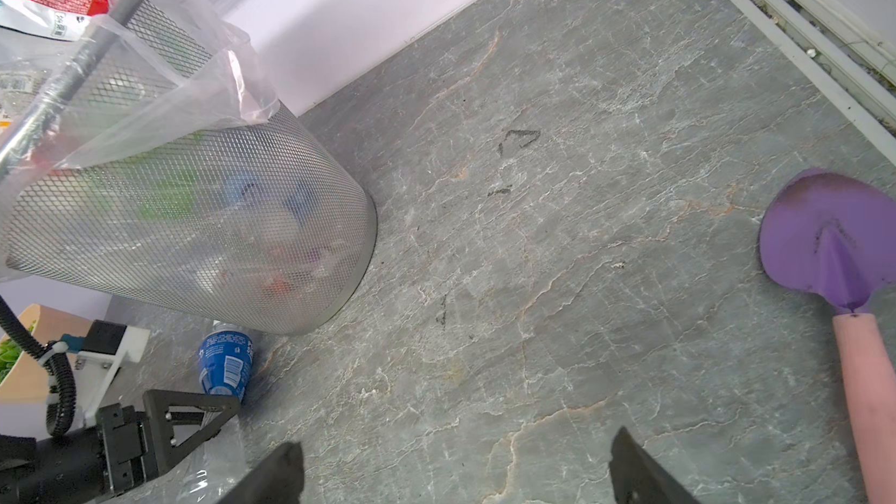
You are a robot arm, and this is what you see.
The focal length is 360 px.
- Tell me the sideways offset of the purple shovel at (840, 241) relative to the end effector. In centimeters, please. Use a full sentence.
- The lateral move that lines the hand up with the purple shovel at (840, 241) is 23.9cm right.
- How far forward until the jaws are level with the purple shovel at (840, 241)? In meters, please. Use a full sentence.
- Measured along the approach axis, the fingertips are short of the purple shovel at (840, 241) by 0.139m.
